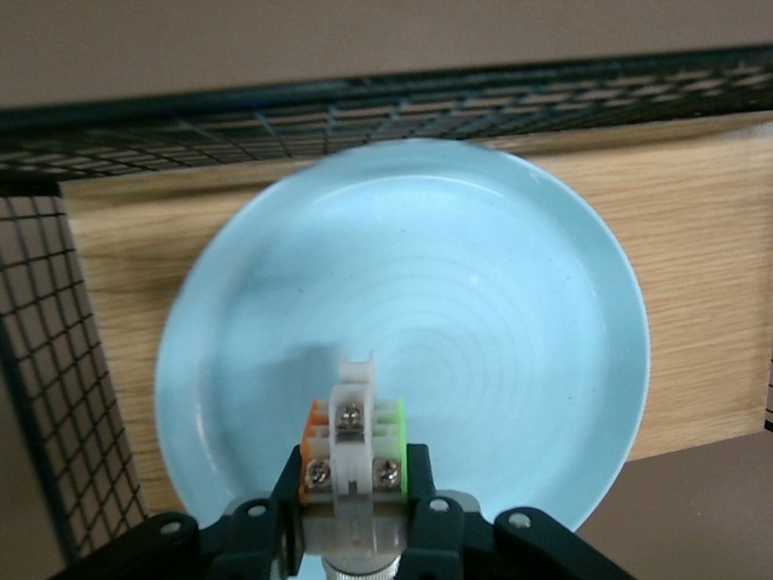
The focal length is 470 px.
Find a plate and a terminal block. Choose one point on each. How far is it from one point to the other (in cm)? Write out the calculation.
Plate: pixel (483, 314), depth ≈ 18.9 cm
Terminal block: pixel (354, 441), depth ≈ 12.7 cm
Offset across the image ≈ 5.7 cm
Depth offset = 18.9 - 12.7 = 6.2 cm
Straight-line distance = √(offset across the image² + depth offset²) = √(5.7² + 6.2²) = 8.4 cm
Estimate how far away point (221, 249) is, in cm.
14.9
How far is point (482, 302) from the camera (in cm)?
18.8
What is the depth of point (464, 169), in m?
0.165
